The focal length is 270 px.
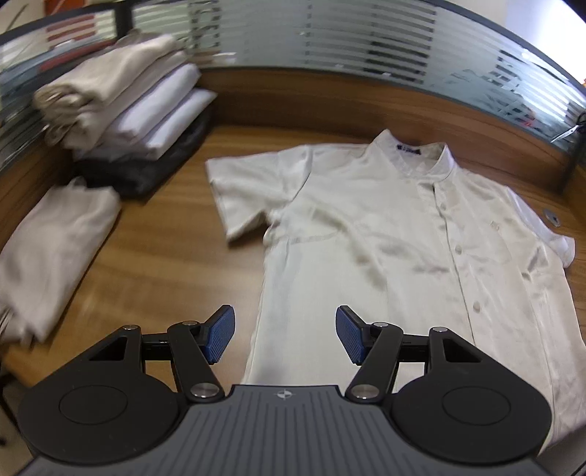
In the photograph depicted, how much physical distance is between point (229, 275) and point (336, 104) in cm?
41.7

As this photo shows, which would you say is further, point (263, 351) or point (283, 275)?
point (283, 275)

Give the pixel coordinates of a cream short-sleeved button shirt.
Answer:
[385,234]

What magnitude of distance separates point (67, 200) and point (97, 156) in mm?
103

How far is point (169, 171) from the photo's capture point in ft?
1.353

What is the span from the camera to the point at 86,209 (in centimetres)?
30.8

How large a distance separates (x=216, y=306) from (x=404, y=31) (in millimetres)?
563

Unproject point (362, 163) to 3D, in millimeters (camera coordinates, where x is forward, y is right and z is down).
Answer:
(455, 138, -146)

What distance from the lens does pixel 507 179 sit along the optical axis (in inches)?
19.08

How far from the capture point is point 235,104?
53.0 centimetres

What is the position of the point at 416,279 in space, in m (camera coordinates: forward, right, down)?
(0.292, 0.155, 0.039)

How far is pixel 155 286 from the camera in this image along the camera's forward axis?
28.2 cm

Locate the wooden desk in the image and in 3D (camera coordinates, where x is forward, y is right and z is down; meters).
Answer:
(157, 256), at (0.309, -0.155, 0.013)

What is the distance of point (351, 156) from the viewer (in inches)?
18.38

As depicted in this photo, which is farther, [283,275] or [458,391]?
[283,275]

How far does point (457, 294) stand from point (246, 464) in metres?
0.322

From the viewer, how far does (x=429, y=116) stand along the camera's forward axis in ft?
1.566

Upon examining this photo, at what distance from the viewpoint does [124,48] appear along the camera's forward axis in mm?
311

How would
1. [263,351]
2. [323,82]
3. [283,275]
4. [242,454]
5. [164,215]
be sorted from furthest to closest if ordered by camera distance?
[323,82]
[164,215]
[283,275]
[263,351]
[242,454]
